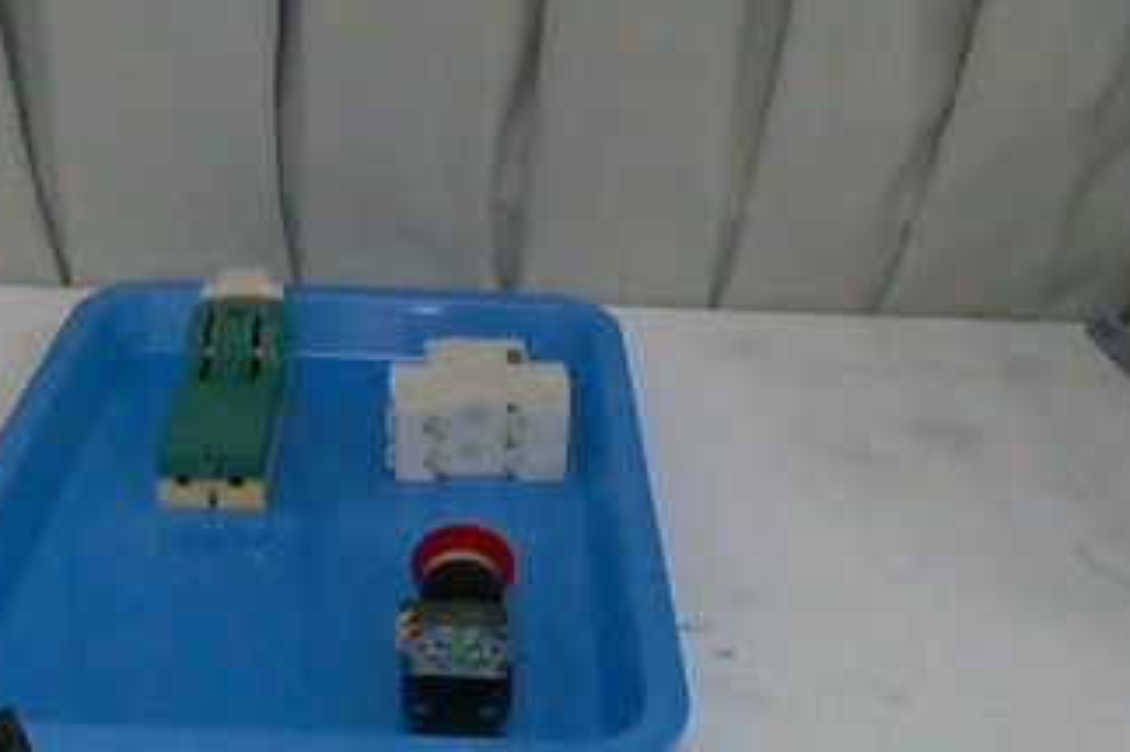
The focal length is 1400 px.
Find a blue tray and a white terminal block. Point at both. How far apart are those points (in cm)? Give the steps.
Blue tray: pixel (159, 641), depth ≈ 50.6 cm
White terminal block: pixel (477, 407), depth ≈ 58.2 cm
Gap across the image ≈ 14.5 cm
Depth gap = 58.2 - 50.6 = 7.6 cm
Straight-line distance = √(gap across the image² + depth gap²) = √(14.5² + 7.6²) = 16.4 cm
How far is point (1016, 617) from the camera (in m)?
0.534
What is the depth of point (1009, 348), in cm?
72.4
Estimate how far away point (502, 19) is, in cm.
64.3
